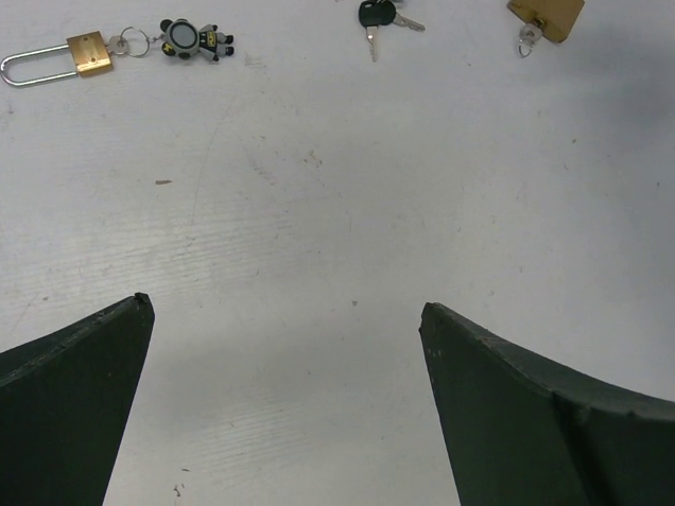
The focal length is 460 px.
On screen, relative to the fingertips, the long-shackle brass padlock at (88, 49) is higher.
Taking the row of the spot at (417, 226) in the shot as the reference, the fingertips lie below it.
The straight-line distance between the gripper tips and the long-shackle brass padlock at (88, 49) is 31.5 centimetres.
